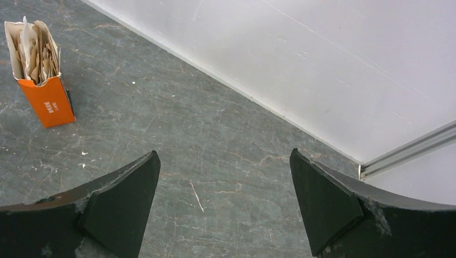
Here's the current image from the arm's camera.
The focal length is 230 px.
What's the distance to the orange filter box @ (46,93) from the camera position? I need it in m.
0.370

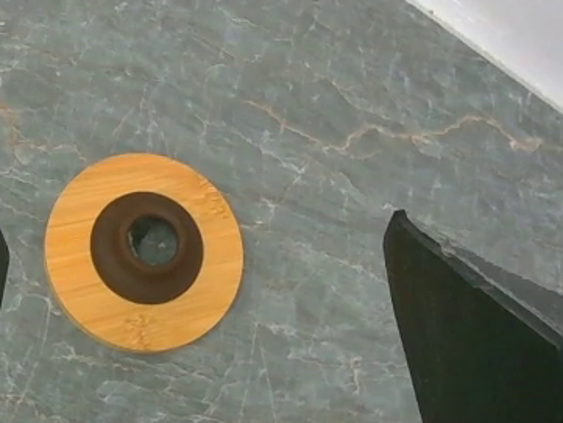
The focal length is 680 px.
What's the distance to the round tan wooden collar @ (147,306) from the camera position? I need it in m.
0.384

